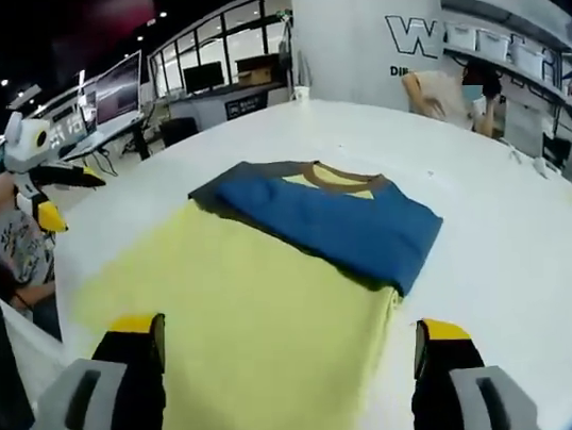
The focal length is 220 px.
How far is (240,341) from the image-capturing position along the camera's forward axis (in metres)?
0.165

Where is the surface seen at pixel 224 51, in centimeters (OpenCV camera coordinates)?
(-117.0, -318.0, 340.7)

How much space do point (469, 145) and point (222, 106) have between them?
211.9cm

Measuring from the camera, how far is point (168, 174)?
0.468 meters

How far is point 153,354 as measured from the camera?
0.063 m

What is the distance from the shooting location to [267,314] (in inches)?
7.27

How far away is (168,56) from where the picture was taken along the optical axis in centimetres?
413.7

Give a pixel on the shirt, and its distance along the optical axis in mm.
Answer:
(250,313), 187 mm

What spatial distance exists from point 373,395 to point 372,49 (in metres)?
2.769

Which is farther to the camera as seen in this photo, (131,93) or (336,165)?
(131,93)

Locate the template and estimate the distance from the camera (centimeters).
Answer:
[209, 194], 33.9 centimeters

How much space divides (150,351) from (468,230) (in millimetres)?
354

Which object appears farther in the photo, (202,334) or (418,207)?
(418,207)

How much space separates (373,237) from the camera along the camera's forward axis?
23.3cm

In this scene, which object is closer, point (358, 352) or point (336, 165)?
point (358, 352)

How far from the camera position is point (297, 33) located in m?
1.968

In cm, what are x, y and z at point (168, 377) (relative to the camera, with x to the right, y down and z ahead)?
(-9.9, 13.7, 13.4)

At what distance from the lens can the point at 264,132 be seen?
2.021 ft

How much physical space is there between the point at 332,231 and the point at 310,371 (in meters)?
0.154
